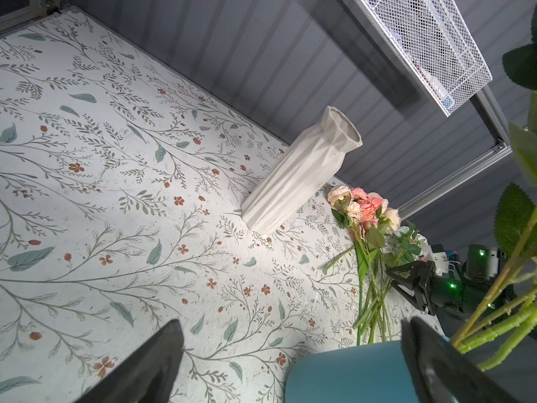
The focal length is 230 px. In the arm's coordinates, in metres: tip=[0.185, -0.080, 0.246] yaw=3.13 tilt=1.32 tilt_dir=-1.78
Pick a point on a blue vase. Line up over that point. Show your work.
Blue vase: pixel (359, 374)
Where the gripper would land: (148, 400)
Error right in the picture ~ 0.172 m
Error up in the picture ~ 0.018 m
Picture right, in the arm's axes = (cos(yaw), sin(yaw)) = (cos(3.13), sin(3.13)) = (-1.000, 0.012)
Picture up, in the arm's axes = (-sin(yaw), cos(yaw)) = (-0.012, -1.000)
Move = error right * picture right + error up * picture up = 0.172 * (-1.000, 0.012) + 0.018 * (-0.012, -1.000) = (-0.172, -0.016) m
Target = tip + move = (0.185, -0.080) + (-0.172, -0.016) = (0.013, -0.096) m
Length of the move = sqrt((-0.172)**2 + (-0.016)**2) = 0.173 m
Lined up already (within 0.02 m)? 0.173 >= 0.02, so no
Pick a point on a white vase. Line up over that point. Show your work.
White vase: pixel (310, 163)
Where the gripper would land: (148, 400)
Error right in the picture ~ 0.076 m
Error up in the picture ~ 0.238 m
Picture right, in the arm's axes = (cos(yaw), sin(yaw)) = (cos(3.13), sin(3.13)) = (-1.000, 0.012)
Picture up, in the arm's axes = (-sin(yaw), cos(yaw)) = (-0.012, -1.000)
Move = error right * picture right + error up * picture up = 0.076 * (-1.000, 0.012) + 0.238 * (-0.012, -1.000) = (-0.079, -0.237) m
Target = tip + move = (0.185, -0.080) + (-0.079, -0.237) = (0.106, -0.317) m
Length of the move = sqrt((-0.079)**2 + (-0.237)**2) = 0.250 m
Lined up already (within 0.02 m)? 0.250 >= 0.02, so no
